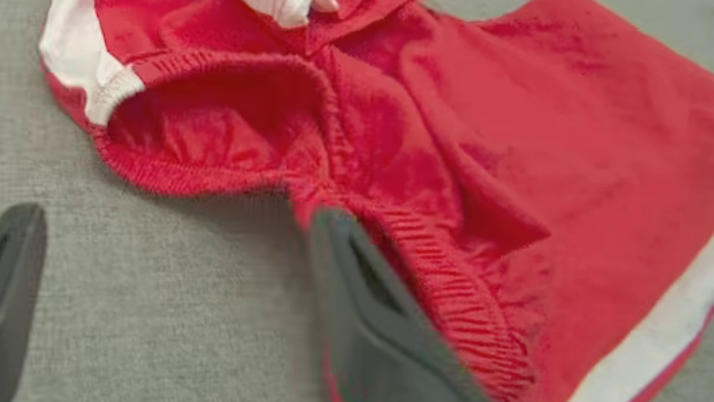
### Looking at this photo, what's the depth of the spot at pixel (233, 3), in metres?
0.270 m

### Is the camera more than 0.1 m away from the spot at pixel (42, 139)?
yes

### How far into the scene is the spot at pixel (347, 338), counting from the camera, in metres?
0.087 m

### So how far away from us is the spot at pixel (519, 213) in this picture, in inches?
7.9 in

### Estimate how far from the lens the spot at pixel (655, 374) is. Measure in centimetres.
23.7 cm

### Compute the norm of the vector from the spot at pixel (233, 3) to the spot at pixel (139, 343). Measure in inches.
6.1 in

